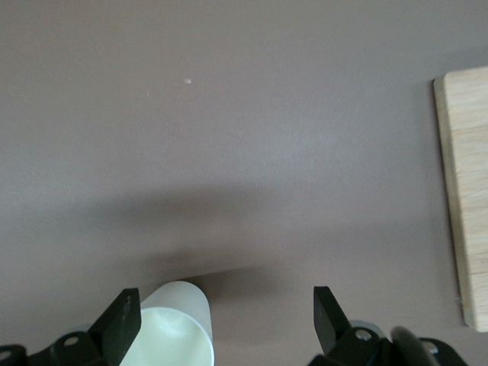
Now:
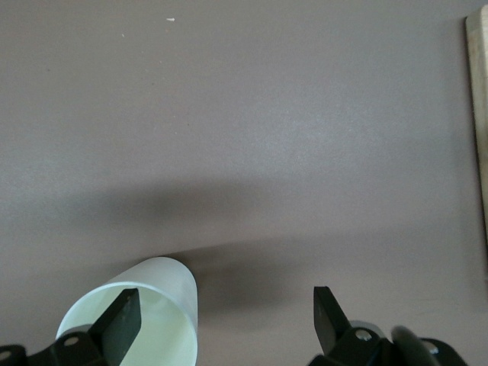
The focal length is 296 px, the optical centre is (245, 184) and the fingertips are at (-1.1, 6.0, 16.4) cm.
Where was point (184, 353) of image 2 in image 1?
[203, 363]
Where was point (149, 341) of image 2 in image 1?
[169, 354]
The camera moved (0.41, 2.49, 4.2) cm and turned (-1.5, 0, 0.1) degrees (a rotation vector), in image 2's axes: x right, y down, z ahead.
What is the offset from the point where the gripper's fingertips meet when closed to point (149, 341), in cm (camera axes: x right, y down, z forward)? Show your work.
Same point in image 1: (169, 354)
Lens distortion: small
Without the rotation = (169, 354) rotated by (1.5, 0, -0.1) degrees = (170, 344)
Shift in x = 170 - 149 = 21 px
Pixels from centre = 170 - 245 = -75 px
Depth = (focal length · move right - pixels from centre · move ahead) / shift = (296 · 0.41 - (-75) · 4.2) / 21 = (121.36 - (-315)) / 21 = 436.36 / 21 = 20.8 cm
Right of the camera ≈ -6.8 cm
Down from the camera ≈ 11.2 cm
Offset = (right, down, depth) - fingertips = (-6.8, 11.2, 20.8) - (-1.1, 6.0, 16.4) = (-5.7, 5.2, 4.4) cm
Between the fingers? no
